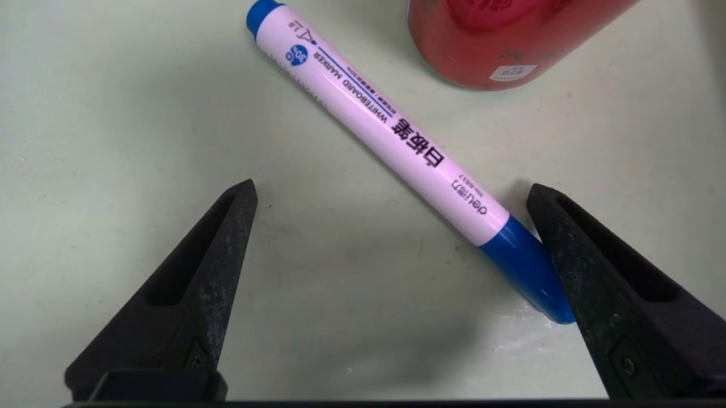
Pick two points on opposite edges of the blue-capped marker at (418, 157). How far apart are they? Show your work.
Physical span ≈ 1.6 cm
Opposite edges: (400, 177), (434, 141)
Span in the image = √((434 − 400)² + (177 − 141)²) = 50 px
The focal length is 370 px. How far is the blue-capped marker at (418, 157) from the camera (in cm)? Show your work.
Depth = focal length × physical span / span in the image = 370 × 1.6 / 50 = 11.8 cm
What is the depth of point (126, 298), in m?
0.134
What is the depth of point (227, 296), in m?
0.096
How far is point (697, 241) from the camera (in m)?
0.127
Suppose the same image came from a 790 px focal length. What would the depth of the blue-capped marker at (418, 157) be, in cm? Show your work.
Depth = focal length × physical span / span in the image = 790 × 1.6 / 50 = 25.3 cm
